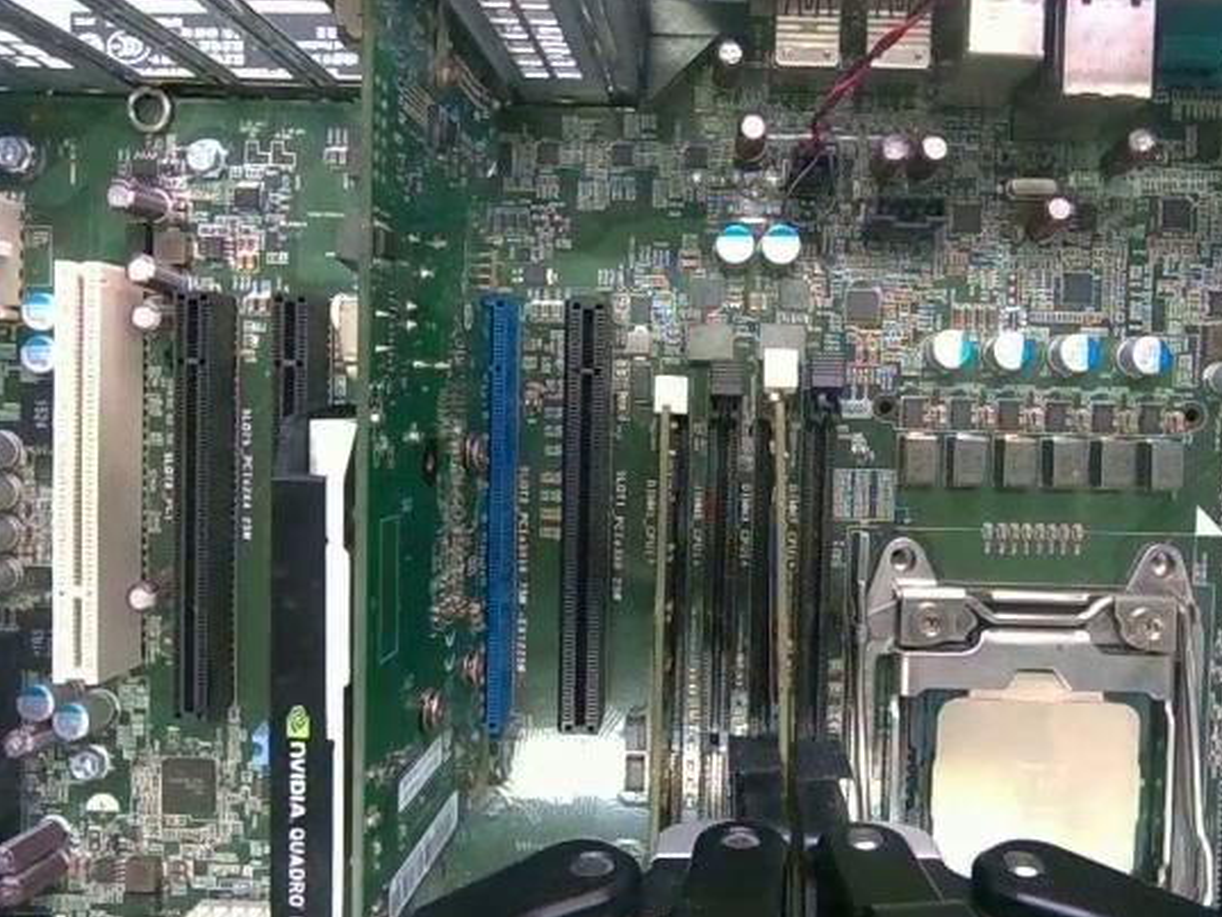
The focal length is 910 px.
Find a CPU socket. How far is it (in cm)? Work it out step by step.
Position in the image: (1036, 745)
Endpoints: (851, 713), (1201, 722)
Size in the image = √((1201 − 851)² + (722 − 713)²) = 350 px
Real size ≈ 7.5 cm
Distance from the camera = focal length × real size / size in the image = 910 × 7.5 / 350 = 19.5 cm
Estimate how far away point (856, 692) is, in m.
0.19
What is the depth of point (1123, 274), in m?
0.19
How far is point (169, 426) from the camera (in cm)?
19.3
